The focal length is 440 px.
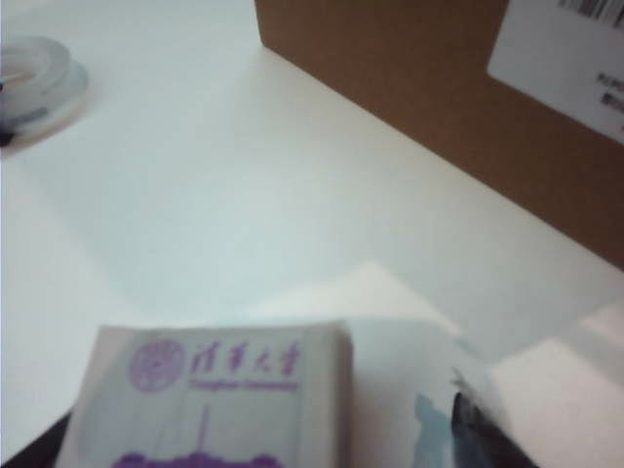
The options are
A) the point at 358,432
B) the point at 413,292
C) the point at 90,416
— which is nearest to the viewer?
the point at 90,416

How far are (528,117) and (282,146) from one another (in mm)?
81

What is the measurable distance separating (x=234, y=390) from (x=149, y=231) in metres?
0.075

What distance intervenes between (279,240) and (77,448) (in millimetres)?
76

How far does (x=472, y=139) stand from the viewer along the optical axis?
0.461 ft

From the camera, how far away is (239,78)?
0.184 meters

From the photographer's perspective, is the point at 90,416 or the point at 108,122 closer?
the point at 90,416

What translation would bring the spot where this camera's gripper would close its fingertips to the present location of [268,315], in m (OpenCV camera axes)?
(-0.005, -0.016, 0.028)

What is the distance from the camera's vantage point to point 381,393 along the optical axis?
0.362 feet

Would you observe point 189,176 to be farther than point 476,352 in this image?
Yes

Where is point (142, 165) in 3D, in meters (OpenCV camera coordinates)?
(-0.062, -0.025, 0.156)

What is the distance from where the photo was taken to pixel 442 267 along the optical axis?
131 mm

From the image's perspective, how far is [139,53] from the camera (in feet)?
0.636

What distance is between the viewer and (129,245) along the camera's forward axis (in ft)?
0.448

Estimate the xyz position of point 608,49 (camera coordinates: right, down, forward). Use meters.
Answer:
(0.063, -0.041, 0.097)

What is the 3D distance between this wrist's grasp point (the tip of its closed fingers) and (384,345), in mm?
36

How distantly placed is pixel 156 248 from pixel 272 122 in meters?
0.065

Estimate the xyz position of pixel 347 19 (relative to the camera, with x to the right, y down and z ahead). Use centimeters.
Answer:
(0.9, -7.4, 15.1)

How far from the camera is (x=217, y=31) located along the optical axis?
0.203 meters

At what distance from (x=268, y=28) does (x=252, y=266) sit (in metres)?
0.112

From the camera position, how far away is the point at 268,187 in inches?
5.88

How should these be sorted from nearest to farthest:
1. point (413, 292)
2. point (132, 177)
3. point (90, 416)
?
point (90, 416)
point (413, 292)
point (132, 177)

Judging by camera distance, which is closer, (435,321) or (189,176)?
(435,321)

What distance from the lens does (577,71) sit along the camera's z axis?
0.105 m

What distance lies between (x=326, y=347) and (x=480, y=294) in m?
0.059

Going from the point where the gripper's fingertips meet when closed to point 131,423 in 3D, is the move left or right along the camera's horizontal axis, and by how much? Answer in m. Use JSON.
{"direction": "left", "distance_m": 0.024}
